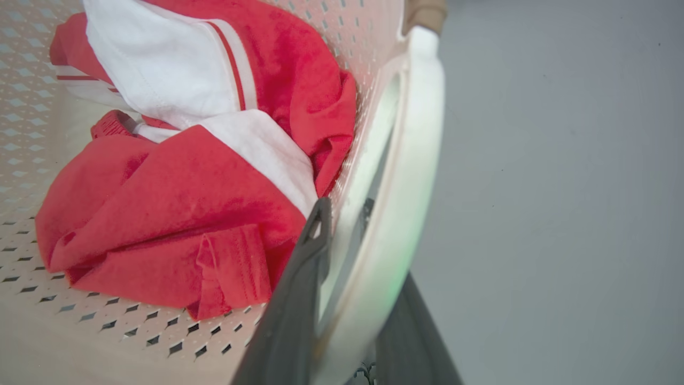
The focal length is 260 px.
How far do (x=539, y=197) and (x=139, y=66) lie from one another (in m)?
0.551

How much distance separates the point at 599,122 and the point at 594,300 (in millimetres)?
306

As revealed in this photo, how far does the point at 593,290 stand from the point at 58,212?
69.0cm

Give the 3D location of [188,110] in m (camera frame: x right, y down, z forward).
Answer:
(-0.113, -0.059, 0.193)

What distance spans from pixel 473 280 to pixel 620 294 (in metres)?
0.270

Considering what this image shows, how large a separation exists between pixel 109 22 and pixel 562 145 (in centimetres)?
60.3

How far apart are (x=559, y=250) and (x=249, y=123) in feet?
1.702

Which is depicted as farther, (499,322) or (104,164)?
(499,322)

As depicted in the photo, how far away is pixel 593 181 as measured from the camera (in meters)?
0.428

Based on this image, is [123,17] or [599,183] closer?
[123,17]

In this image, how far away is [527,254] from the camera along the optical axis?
42.7cm

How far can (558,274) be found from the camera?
1.393 ft

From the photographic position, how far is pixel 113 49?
0.618ft

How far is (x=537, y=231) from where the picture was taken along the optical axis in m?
0.428

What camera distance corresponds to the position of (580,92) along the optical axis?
0.432 m

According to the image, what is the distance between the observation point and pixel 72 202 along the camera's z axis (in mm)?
171

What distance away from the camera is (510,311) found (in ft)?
1.343

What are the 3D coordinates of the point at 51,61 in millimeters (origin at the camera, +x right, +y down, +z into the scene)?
(-265, -118, 223)

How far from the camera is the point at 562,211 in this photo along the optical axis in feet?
1.406

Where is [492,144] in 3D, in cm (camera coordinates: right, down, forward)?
(25.5, -7.6, 43.3)

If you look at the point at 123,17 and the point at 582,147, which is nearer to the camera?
the point at 123,17
